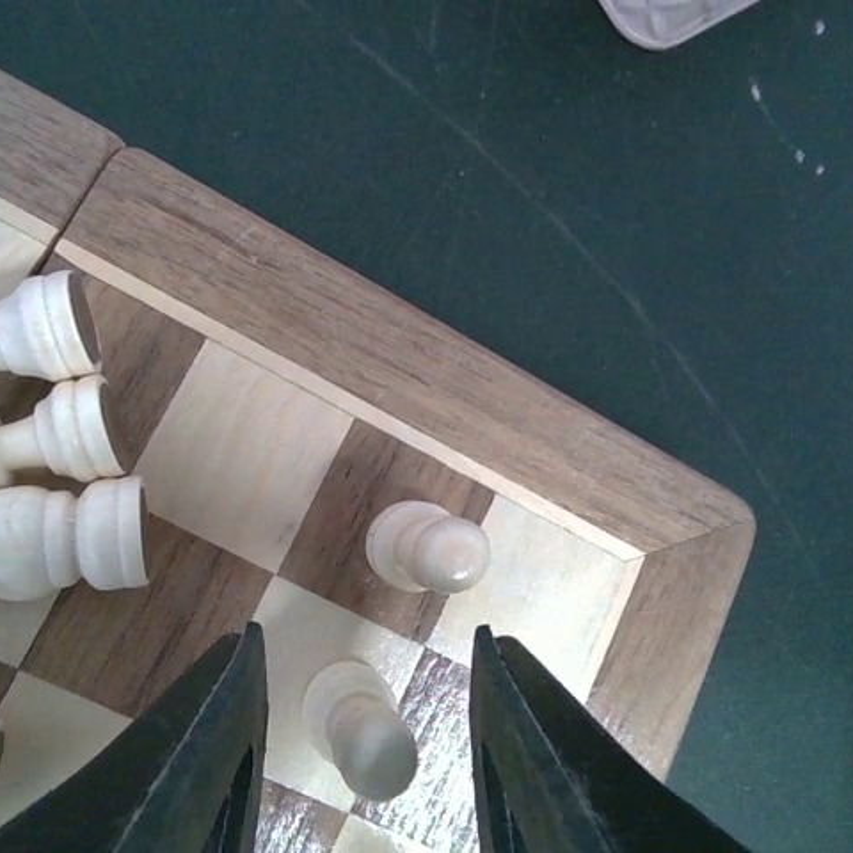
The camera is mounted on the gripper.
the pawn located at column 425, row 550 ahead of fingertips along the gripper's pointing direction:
1.0 centimeters
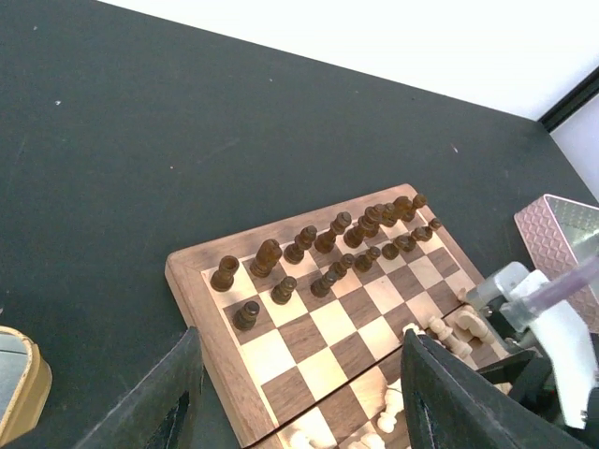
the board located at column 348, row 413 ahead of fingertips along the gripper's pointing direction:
10.4 centimeters
